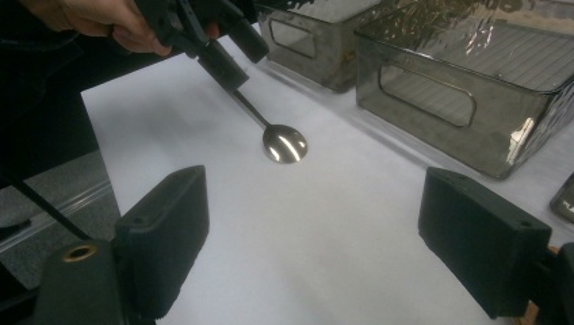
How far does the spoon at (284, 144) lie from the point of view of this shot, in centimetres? It's about 27.6 cm away.
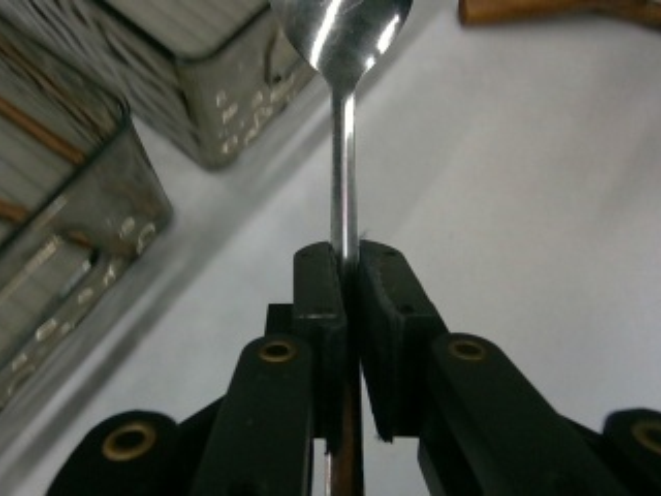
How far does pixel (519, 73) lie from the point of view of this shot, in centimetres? It's about 24.2 cm away.
